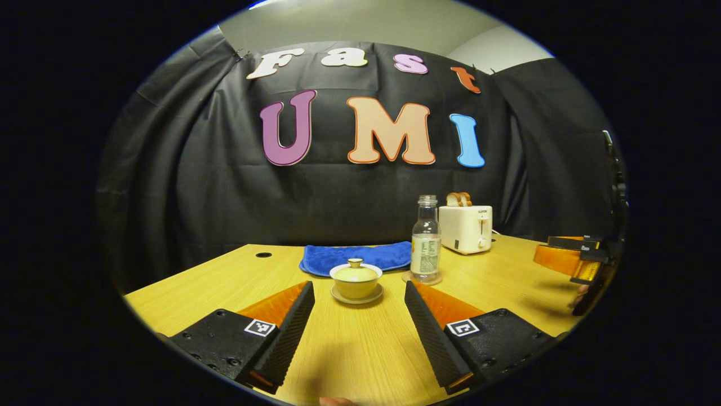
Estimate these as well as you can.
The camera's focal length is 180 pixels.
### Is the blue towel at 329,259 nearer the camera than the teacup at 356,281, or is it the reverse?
the teacup

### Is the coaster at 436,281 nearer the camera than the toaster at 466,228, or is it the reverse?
the coaster

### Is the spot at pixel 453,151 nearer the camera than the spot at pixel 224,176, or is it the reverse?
the spot at pixel 224,176

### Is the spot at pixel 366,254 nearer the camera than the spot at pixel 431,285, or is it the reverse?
the spot at pixel 431,285

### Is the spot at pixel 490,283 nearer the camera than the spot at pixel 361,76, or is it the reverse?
the spot at pixel 490,283

